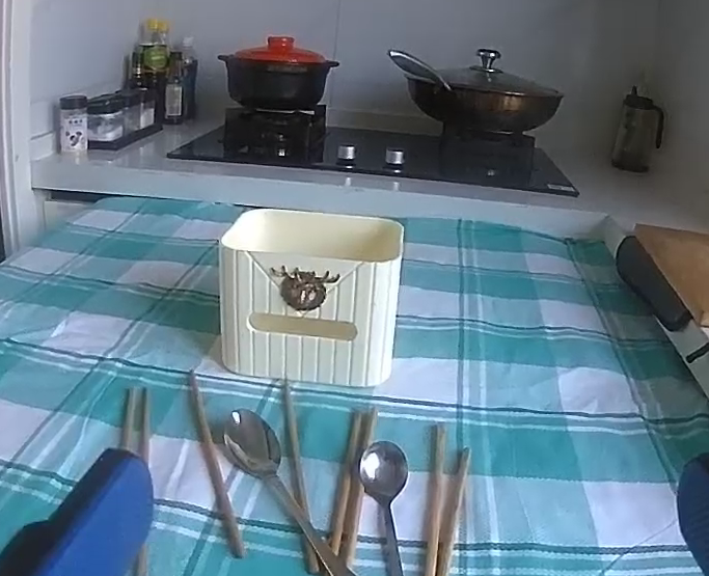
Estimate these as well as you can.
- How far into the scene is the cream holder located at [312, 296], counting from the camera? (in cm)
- ~54.7 cm
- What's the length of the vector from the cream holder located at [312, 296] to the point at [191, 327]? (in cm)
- ~18.4 cm
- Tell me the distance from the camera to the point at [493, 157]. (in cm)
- ~119.2 cm
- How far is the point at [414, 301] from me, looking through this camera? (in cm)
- ~76.0 cm
